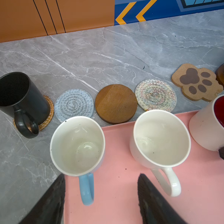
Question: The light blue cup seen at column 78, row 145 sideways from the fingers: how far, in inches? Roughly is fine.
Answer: Approximately 2 inches left.

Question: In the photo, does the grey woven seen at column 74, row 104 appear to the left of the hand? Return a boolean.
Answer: True

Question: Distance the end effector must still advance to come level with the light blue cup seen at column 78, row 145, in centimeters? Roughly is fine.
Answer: Estimated 16 centimeters.

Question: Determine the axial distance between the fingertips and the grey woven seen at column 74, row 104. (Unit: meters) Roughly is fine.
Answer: Around 0.24 meters forward.

